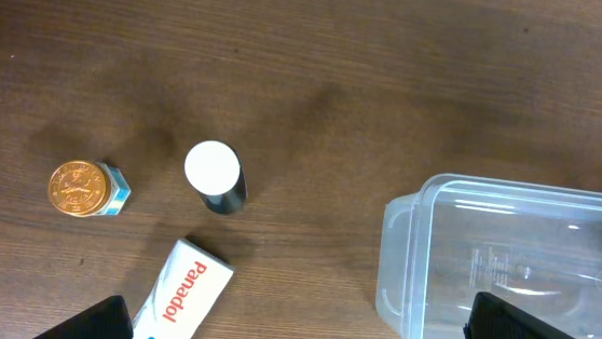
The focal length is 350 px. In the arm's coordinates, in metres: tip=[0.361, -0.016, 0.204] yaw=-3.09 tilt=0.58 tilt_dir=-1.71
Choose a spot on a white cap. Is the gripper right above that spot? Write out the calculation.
White cap: pixel (216, 175)
Spot straight below the gripper: (271, 254)
Offset right in the picture ≈ -0.036 m
Offset up in the picture ≈ 0.052 m
Picture right, in the arm's axes = (cos(yaw), sin(yaw)) = (cos(-3.09), sin(-3.09)) = (-0.999, -0.052)
Picture up, in the arm's axes = (-sin(yaw), cos(yaw)) = (0.052, -0.999)
Move = offset right × picture right + offset up × picture up = -0.036 × (-0.999, -0.052) + 0.052 × (0.052, -0.999) = (0.039, -0.050) m
Target = tip + move = (0.361, -0.016) + (0.039, -0.050) = (0.400, -0.066) m
Distance to move = √(0.039² + (-0.050)²) = 0.063 m
Lined up (within 0.02 m)? 0.063 ≥ 0.02, so no
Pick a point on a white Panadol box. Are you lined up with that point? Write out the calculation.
White Panadol box: pixel (178, 308)
Spot straight below the gripper: (271, 254)
Offset right in the picture ≈ -0.071 m
Offset up in the picture ≈ -0.038 m
Picture right, in the arm's axes = (cos(yaw), sin(yaw)) = (cos(-3.09), sin(-3.09)) = (-0.999, -0.052)
Picture up, in the arm's axes = (-sin(yaw), cos(yaw)) = (0.052, -0.999)
Move = offset right × picture right + offset up × picture up = -0.071 × (-0.999, -0.052) + (-0.038) × (0.052, -0.999) = (0.069, 0.042) m
Target = tip + move = (0.361, -0.016) + (0.069, 0.042) = (0.430, 0.026) m
Distance to move = √(0.069² + 0.042²) = 0.081 m
Lined up (within 0.02 m)? 0.081 ≥ 0.02, so no
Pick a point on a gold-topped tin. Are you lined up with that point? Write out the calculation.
Gold-topped tin: pixel (84, 189)
Spot straight below the gripper: (271, 254)
Offset right in the picture ≈ -0.134 m
Offset up in the picture ≈ 0.048 m
Picture right, in the arm's axes = (cos(yaw), sin(yaw)) = (cos(-3.09), sin(-3.09)) = (-0.999, -0.052)
Picture up, in the arm's axes = (-sin(yaw), cos(yaw)) = (0.052, -0.999)
Move = offset right × picture right + offset up × picture up = -0.134 × (-0.999, -0.052) + 0.048 × (0.052, -0.999) = (0.136, -0.041) m
Target = tip + move = (0.361, -0.016) + (0.136, -0.041) = (0.497, -0.057) m
Distance to move = √(0.136² + (-0.041)²) = 0.142 m
Lined up (within 0.02 m)? 0.142 ≥ 0.02, so no
